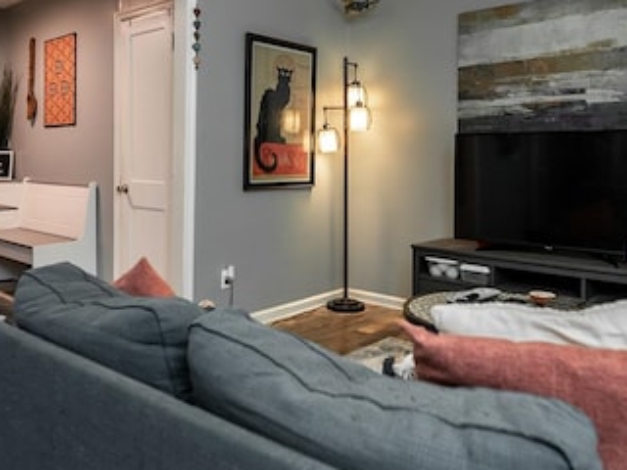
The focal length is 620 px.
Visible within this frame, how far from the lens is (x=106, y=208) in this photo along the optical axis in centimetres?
470

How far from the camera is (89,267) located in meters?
4.65

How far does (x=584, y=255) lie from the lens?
338 cm

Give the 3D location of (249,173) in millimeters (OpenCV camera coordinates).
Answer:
(-404, -408, 4127)

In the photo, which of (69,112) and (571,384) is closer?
(571,384)

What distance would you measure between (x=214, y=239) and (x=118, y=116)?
126 cm

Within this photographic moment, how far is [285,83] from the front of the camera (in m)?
4.28

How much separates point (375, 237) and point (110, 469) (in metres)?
3.66

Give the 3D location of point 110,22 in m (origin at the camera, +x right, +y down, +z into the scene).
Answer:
(-1.42, -1.52, 4.57)

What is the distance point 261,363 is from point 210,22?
10.5 ft

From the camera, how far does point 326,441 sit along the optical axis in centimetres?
86

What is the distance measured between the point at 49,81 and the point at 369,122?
2.67 m

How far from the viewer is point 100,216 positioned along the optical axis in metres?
4.72

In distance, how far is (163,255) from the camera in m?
4.28

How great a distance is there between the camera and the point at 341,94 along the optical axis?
15.7ft

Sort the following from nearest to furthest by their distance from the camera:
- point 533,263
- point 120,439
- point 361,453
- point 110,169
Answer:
point 361,453 → point 120,439 → point 533,263 → point 110,169

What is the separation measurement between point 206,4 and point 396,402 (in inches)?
135

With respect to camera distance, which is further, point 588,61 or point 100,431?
point 588,61

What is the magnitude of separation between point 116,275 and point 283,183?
1.39 metres

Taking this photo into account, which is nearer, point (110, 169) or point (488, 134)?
point (488, 134)

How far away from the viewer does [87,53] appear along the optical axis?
4832 millimetres

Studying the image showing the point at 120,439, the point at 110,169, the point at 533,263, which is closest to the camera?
the point at 120,439

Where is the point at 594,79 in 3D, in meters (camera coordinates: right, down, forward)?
(1.66, -0.92, 3.45)
